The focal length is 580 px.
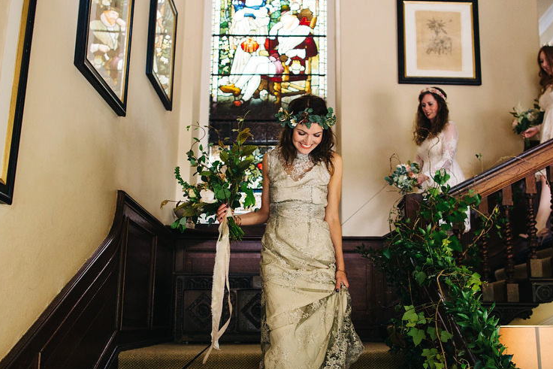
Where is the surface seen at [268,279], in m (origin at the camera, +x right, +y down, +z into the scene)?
(-0.04, 0.44, 2.69)

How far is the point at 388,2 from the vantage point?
5.75m

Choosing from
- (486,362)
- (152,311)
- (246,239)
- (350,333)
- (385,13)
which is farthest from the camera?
(385,13)

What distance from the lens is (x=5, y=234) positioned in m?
2.11

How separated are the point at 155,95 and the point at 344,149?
1870mm

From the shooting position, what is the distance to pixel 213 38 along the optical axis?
5947mm

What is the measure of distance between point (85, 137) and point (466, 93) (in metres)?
3.87

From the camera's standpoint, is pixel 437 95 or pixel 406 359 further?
pixel 437 95

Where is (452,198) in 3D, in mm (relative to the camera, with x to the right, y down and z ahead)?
(934, 76, 3054)

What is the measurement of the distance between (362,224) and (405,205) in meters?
1.85

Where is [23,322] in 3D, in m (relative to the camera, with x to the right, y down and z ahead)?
(-0.96, 0.53, 2.24)

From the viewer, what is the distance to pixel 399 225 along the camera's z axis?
3.10m

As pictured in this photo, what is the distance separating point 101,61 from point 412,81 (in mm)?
3298

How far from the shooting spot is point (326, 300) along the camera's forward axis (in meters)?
2.68

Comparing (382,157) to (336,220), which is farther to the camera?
(382,157)

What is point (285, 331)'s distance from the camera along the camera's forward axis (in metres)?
2.57

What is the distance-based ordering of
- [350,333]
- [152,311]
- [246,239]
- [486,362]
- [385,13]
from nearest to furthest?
1. [486,362]
2. [350,333]
3. [152,311]
4. [246,239]
5. [385,13]

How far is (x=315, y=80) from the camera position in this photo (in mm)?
5860

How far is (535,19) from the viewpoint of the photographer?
5.70m

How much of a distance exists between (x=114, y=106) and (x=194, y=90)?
230 centimetres

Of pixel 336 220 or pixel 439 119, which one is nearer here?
pixel 336 220

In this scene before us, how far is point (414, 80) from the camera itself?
553cm

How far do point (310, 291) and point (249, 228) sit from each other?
2.33 metres
